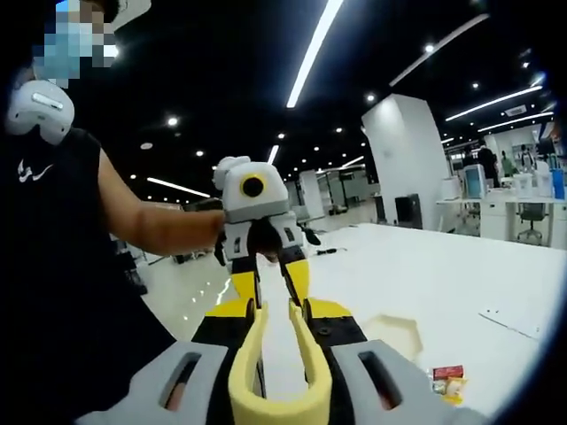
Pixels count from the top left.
Tell me which of pixel (x=408, y=158) and pixel (x=277, y=233) sits nearer to the lens.
Answer: pixel (x=277, y=233)
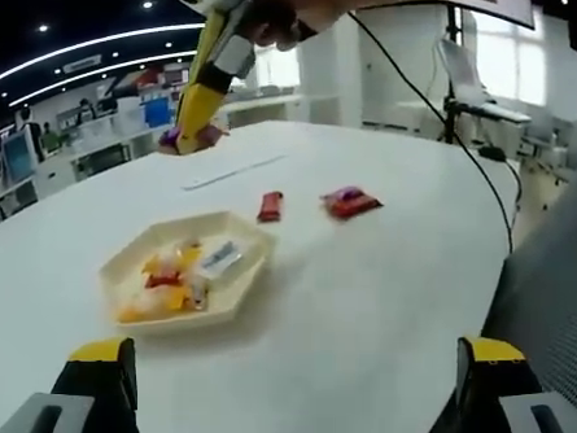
Tell me which of the purple packet at pixel (x=209, y=138) and pixel (x=385, y=103) sits nearer to the lens.
Answer: the purple packet at pixel (x=209, y=138)
